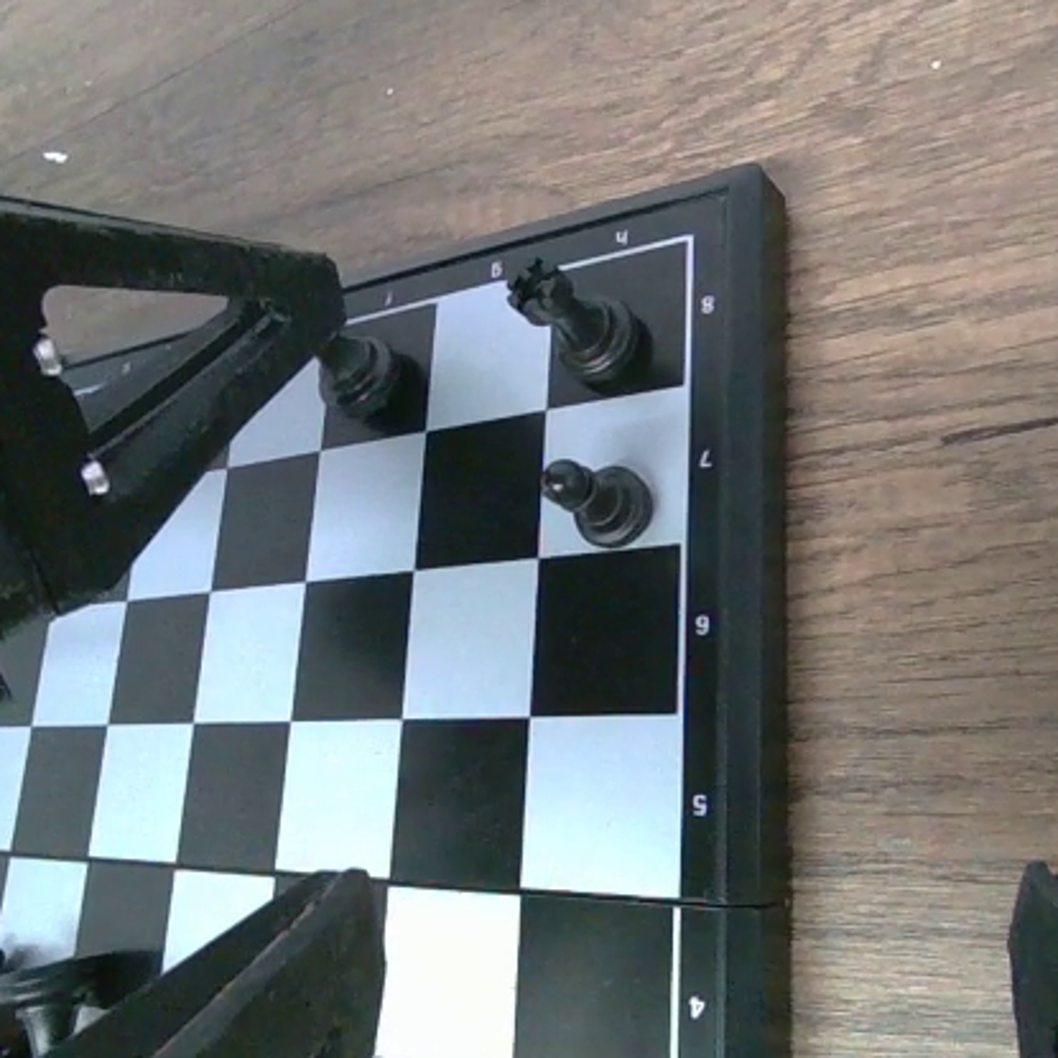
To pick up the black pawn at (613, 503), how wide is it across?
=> approx. 0.8 in
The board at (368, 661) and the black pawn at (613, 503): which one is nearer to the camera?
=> the black pawn
